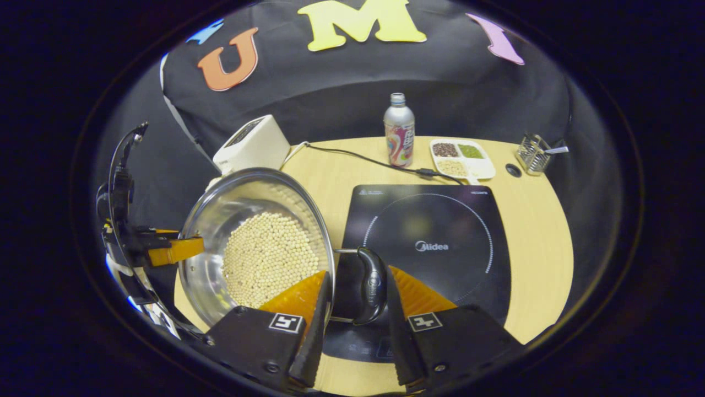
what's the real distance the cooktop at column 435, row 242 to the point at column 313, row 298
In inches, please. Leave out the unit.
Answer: 7.9
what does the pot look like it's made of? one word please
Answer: metal
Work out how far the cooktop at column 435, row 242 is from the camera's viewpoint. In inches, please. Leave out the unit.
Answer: 9.2
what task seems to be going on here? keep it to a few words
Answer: handling a pot by its handle
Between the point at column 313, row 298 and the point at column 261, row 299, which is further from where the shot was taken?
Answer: point at column 261, row 299
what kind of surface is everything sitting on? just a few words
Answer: a light wood-look table
